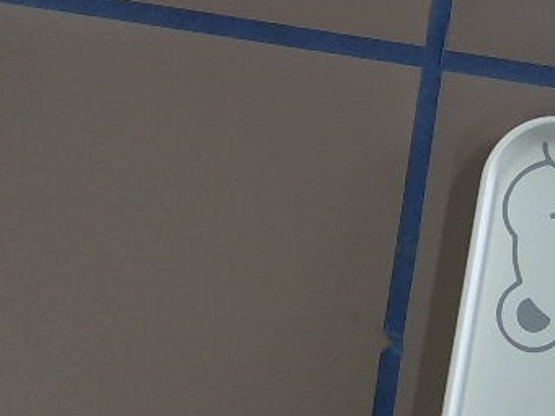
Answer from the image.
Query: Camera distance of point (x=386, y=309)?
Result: 14.0 in from the camera.
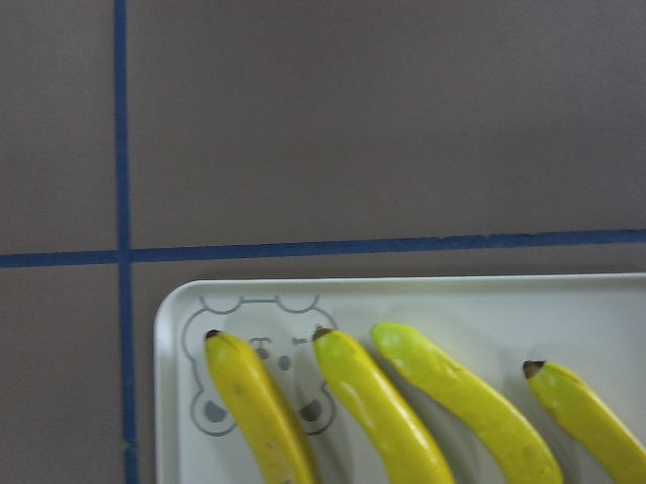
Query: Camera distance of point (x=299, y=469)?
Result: 11.7 in from the camera.
